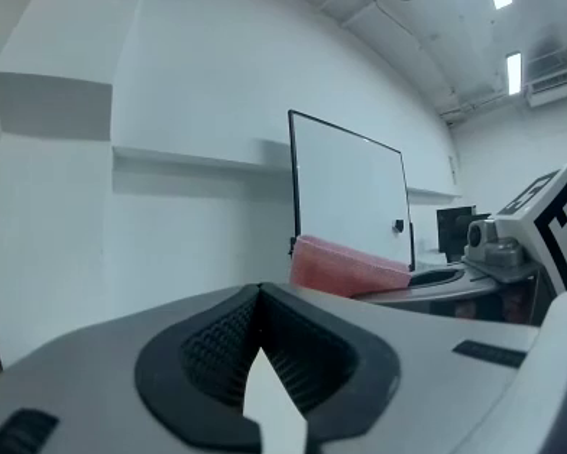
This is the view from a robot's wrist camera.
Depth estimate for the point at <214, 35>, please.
Approximately 80.4 centimeters.
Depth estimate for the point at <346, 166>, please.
Approximately 113.4 centimeters.
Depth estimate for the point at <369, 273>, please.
Approximately 16.2 centimeters.
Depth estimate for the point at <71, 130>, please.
Approximately 45.6 centimeters.
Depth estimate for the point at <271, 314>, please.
Approximately 10.2 centimeters.
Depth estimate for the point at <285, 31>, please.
Approximately 112.1 centimeters.
